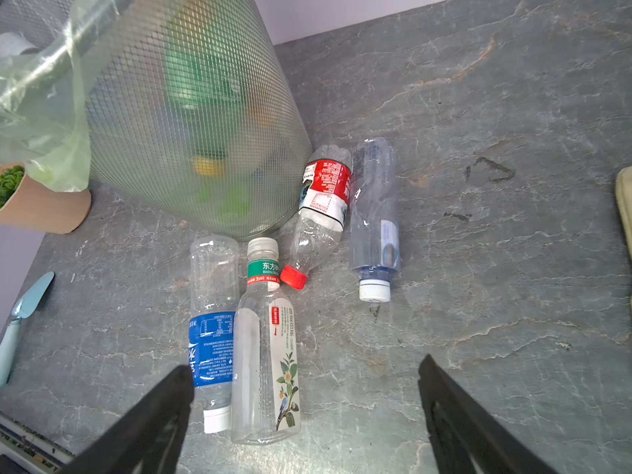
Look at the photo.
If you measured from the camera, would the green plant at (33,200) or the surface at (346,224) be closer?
The surface at (346,224).
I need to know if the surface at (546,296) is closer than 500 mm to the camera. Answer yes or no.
Yes.
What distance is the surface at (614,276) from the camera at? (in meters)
0.258 m.
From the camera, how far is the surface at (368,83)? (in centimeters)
41.9 cm.
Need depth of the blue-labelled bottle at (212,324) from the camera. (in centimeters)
30.8 cm.
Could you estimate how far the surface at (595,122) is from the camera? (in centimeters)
30.2 cm.
